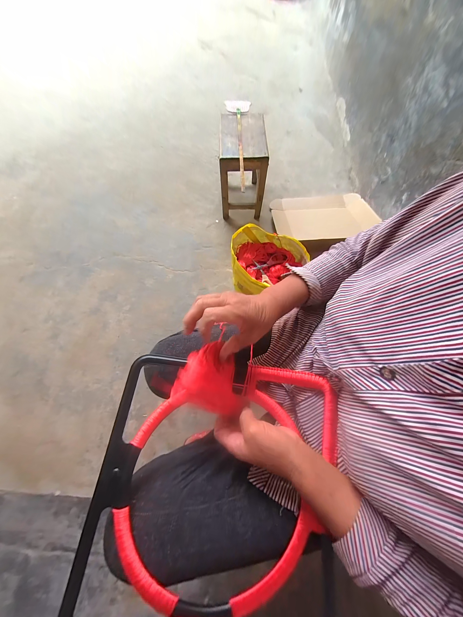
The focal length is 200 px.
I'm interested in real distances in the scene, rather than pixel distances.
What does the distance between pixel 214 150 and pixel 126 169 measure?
0.491 m

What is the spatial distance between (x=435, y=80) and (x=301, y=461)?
40.99 inches

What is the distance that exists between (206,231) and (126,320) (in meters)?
0.544

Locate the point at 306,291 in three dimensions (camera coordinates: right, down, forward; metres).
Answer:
(0.127, -0.028, 0.342)

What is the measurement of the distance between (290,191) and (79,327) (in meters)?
1.173

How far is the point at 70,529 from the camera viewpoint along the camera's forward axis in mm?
636

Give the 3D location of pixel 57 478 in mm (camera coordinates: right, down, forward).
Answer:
(-560, 549, 659)

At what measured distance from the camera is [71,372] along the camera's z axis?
0.775m

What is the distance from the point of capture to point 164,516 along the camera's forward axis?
0.270 meters

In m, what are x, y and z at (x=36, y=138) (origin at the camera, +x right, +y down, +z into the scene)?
(-1.169, -1.020, 1.225)

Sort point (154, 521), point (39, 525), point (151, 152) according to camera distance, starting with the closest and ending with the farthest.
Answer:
point (154, 521), point (39, 525), point (151, 152)

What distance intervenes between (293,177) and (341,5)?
37.18 inches

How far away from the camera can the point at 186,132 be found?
1.241 meters

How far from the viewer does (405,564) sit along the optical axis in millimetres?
207

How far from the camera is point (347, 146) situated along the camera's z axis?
105.4cm

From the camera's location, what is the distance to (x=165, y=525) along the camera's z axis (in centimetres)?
26.5

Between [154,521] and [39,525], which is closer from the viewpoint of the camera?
[154,521]

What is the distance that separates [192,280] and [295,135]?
990 millimetres

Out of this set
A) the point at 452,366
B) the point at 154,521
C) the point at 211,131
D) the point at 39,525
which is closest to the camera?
the point at 452,366

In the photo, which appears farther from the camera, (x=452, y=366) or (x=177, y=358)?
(x=177, y=358)

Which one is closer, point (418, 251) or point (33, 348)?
point (418, 251)

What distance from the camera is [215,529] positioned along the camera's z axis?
267 mm

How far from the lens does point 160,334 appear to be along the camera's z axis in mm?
819
